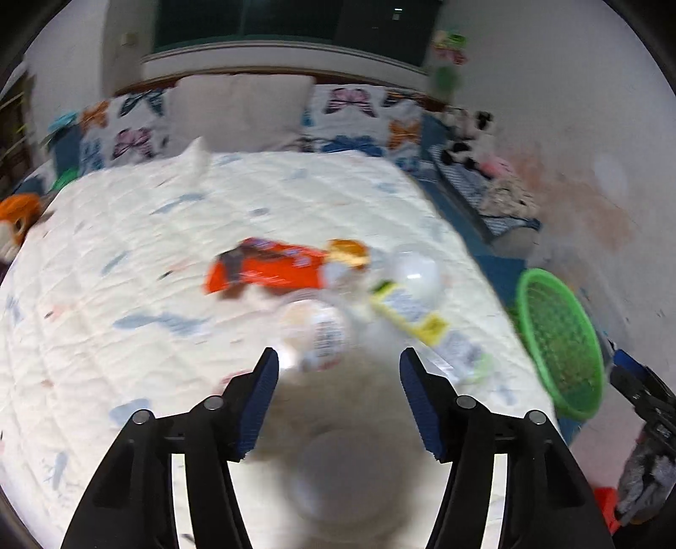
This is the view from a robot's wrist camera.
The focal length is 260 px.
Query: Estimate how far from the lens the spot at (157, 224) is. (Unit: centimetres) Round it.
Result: 27 centimetres.
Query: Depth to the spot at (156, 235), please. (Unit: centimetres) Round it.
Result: 26 centimetres.
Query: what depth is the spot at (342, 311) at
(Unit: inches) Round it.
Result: 8 inches.
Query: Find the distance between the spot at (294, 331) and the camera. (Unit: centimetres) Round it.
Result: 18 centimetres.
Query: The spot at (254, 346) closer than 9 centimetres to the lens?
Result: No.
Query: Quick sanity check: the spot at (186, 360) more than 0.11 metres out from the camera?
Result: Yes.
